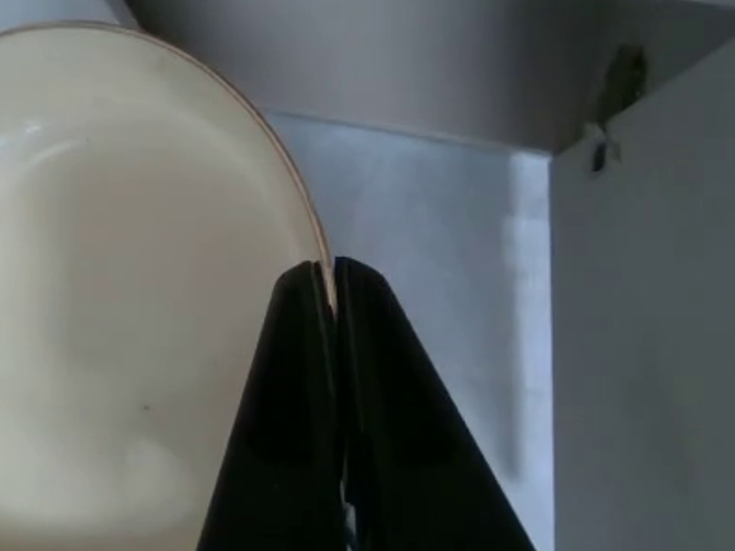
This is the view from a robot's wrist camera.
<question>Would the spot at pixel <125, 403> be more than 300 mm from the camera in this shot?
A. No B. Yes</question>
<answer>A</answer>
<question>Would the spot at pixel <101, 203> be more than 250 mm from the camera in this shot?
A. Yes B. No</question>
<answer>B</answer>
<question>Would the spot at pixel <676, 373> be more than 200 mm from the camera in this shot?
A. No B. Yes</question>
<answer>B</answer>
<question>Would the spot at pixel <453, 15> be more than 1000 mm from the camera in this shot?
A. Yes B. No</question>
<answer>B</answer>
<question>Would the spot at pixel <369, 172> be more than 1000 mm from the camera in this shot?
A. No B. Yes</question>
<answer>A</answer>
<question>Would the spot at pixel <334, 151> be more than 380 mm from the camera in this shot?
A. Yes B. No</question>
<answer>A</answer>
